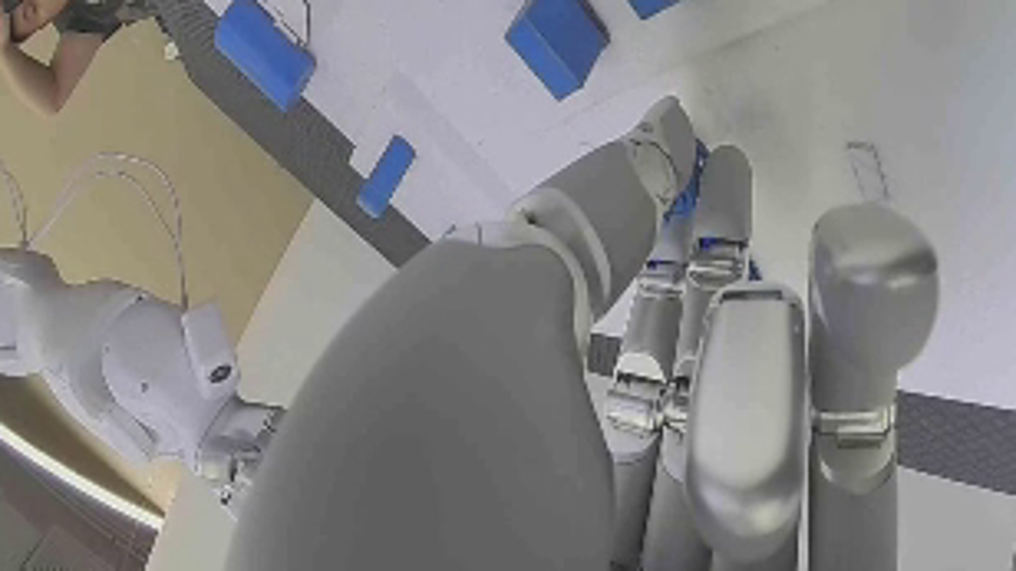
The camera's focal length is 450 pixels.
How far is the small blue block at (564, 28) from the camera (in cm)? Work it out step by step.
Actual size ≈ 2.1 cm
Edge pixels: (525, 63), (589, 6)
Size in pixels = √((589 − 525)² + (63 − 6)²) = 86 px
Distance = focal length × actual size ÷ size in pixels = 450 × 2.1 ÷ 86 = 11.0 cm
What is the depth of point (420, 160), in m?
0.24
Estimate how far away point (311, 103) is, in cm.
30.3
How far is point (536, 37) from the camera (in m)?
0.10
